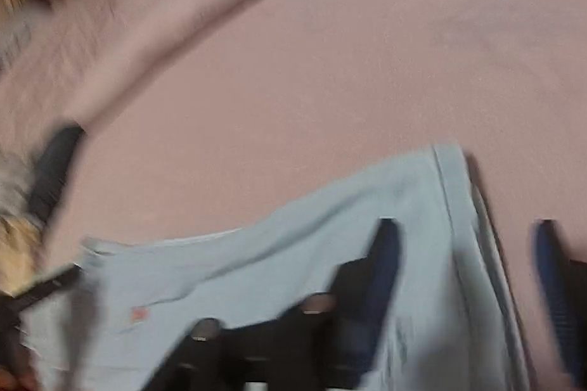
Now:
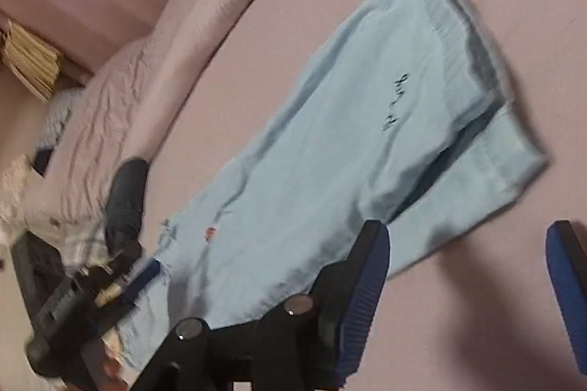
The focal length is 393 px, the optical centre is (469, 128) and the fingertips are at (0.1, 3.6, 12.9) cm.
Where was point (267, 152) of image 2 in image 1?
[218, 278]
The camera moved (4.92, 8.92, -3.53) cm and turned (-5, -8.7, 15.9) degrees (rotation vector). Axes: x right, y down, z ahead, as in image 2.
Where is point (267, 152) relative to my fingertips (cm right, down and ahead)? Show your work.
Same point in image 1: (218, 278)
Lens distortion: too large to triangulate
Depth by eye ≈ 25.3 cm
Right of the camera ≈ -14.5 cm
Down from the camera ≈ 1.7 cm
Offset = (right, down, depth) - fingertips = (-14.5, 1.7, 25.3) - (0.1, 3.6, 12.9) = (-14.6, -1.9, 12.4) cm
Would closing now pinch that exact spot? no
